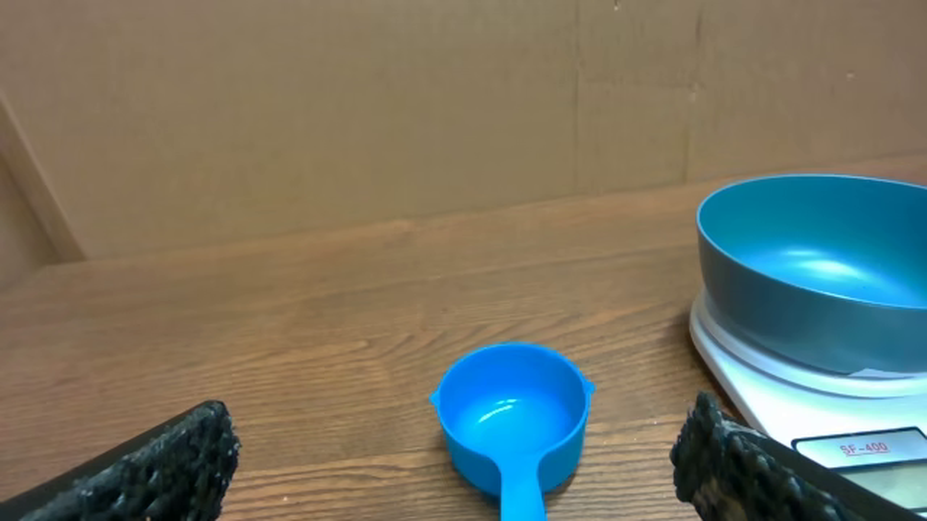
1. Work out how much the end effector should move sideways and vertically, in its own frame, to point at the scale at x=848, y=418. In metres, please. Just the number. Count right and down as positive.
+0.213, +0.120
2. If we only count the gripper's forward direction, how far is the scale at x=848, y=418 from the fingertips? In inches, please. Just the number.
4.9
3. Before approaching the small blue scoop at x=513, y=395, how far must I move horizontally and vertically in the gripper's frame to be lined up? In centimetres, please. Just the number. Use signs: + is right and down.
+3.2, +14.4
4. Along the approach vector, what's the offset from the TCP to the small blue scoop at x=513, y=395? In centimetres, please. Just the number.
17.0
